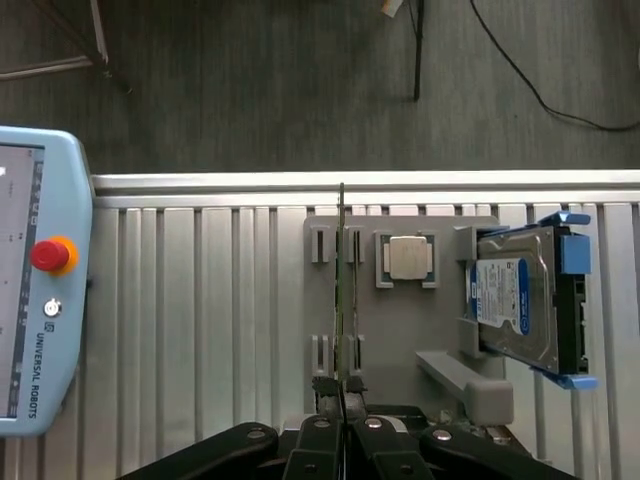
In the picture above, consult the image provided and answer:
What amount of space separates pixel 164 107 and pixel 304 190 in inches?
40.81

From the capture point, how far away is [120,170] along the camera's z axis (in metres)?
1.238

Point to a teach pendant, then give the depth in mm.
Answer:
(35, 300), 375 mm

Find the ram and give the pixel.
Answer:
(339, 279)

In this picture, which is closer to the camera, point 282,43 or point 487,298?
point 487,298

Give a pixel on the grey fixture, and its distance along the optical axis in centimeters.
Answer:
[401,330], 40.7 centimeters

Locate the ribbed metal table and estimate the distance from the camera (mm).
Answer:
[200,300], 411 mm

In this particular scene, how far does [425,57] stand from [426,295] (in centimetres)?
116.5

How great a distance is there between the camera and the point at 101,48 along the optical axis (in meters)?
1.120

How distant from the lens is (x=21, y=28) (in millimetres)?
1274

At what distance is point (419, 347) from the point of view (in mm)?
407

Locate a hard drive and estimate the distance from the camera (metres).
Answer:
(521, 300), 0.304 metres

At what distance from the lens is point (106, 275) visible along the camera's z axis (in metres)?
0.409

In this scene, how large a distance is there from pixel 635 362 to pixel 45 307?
2.000 feet

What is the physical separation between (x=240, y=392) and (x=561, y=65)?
4.993ft

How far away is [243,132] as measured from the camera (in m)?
1.265

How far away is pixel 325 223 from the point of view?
16.27 inches

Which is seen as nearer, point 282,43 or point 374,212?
point 374,212

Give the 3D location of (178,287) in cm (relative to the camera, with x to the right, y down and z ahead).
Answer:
(-14.7, 4.5, 41.1)

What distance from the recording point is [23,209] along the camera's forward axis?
381 millimetres

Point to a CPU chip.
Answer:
(405, 259)

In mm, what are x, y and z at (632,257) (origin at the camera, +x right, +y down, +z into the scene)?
(345, 14, 429)
